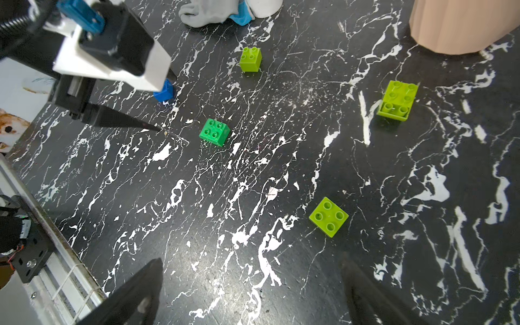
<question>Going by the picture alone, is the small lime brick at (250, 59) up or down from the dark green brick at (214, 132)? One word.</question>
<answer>up</answer>
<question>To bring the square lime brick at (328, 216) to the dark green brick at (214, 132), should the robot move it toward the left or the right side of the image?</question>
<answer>left</answer>
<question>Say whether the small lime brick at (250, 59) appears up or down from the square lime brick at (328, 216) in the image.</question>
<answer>up</answer>
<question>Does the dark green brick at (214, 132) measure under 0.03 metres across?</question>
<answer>no</answer>
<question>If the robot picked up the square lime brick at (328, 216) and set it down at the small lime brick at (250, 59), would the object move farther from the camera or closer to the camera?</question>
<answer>farther</answer>
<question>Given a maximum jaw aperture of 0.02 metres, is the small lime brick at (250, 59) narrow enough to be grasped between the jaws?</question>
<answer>no</answer>
